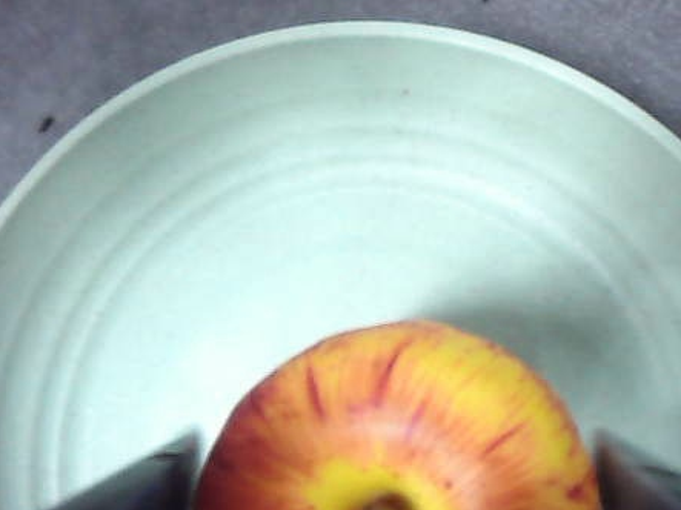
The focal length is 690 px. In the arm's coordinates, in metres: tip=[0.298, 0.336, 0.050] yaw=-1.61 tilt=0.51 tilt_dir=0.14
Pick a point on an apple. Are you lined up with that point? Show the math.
Apple: at (403, 480)
Spot straight below the gripper: (398, 449)
Offset right in the picture ≈ 0.004 m
Offset up in the picture ≈ -0.002 m
Picture right, in the arm's axes = (cos(yaw), sin(yaw)) = (cos(-1.61), sin(-1.61)) = (-0.039, -0.999)
Picture up, in the arm's axes = (-sin(yaw), cos(yaw)) = (0.999, -0.039)
Move = offset right × picture right + offset up × picture up = 0.004 × (-0.039, -0.999) + (-0.002) × (0.999, -0.039) = (-0.002, -0.004) m
Goal = tip + move = (0.298, 0.336) + (-0.002, -0.004) = (0.296, 0.332) m
Length of the move = √((-0.002)² + (-0.004)²) = 0.004 m
Lined up (within 0.02 m)? 0.004 < 0.02, so yes
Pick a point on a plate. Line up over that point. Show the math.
Plate: at (306, 183)
Spot straight below the gripper: (398, 449)
Offset right in the picture ≈ -0.027 m
Offset up in the picture ≈ 0.064 m
Picture right, in the arm's axes = (cos(yaw), sin(yaw)) = (cos(-1.61), sin(-1.61)) = (-0.039, -0.999)
Picture up, in the arm's axes = (-sin(yaw), cos(yaw)) = (0.999, -0.039)
Move = offset right × picture right + offset up × picture up = -0.027 × (-0.039, -0.999) + 0.064 × (0.999, -0.039) = (0.065, 0.024) m
Goal = tip + move = (0.298, 0.336) + (0.065, 0.024) = (0.363, 0.360) m
Length of the move = √(0.065² + 0.024²) = 0.069 m
Lined up before moving (within 0.02 m)? 0.069 ≥ 0.02, so no
